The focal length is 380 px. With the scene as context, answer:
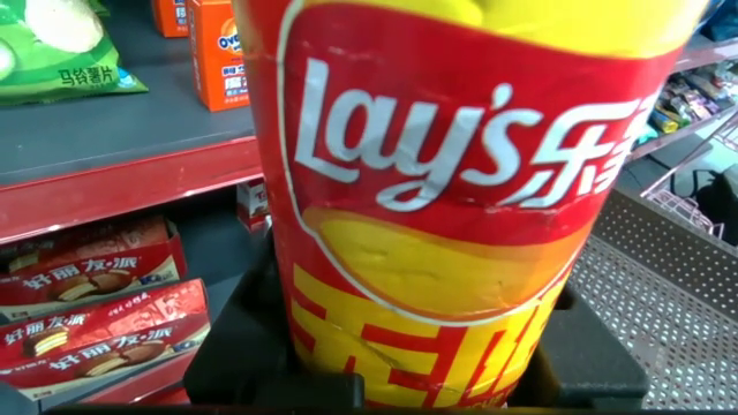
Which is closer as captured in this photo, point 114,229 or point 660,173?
point 114,229

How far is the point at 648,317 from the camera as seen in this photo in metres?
0.481

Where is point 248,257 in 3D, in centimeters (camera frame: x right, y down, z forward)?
(-24.2, 10.3, 77.5)

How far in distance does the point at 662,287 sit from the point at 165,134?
2.080 ft

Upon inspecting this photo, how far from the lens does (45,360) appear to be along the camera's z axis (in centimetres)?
48.3

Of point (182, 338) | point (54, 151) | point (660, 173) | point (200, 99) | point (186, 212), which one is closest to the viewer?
point (54, 151)

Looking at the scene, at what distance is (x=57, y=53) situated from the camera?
0.295m

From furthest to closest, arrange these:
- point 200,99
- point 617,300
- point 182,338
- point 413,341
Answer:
point 182,338
point 617,300
point 200,99
point 413,341

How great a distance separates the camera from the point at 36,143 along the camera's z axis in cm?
29.1

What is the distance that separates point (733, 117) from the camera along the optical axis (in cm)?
149.8

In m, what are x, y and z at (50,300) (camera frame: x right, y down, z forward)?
(-0.501, 0.147, 0.595)

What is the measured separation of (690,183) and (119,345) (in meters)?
2.458

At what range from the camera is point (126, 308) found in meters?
0.534

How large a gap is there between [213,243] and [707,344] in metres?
0.809

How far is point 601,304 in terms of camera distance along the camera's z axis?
0.482 metres

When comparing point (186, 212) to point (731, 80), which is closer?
point (186, 212)

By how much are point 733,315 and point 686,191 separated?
178.9 cm

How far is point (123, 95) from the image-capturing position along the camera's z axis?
1.145 ft

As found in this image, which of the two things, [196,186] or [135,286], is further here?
[135,286]

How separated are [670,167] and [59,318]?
223.3 cm

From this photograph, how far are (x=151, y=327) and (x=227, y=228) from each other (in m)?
0.298

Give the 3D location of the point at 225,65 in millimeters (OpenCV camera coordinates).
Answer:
(-124, -126, 332)

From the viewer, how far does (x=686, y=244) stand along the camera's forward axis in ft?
1.621
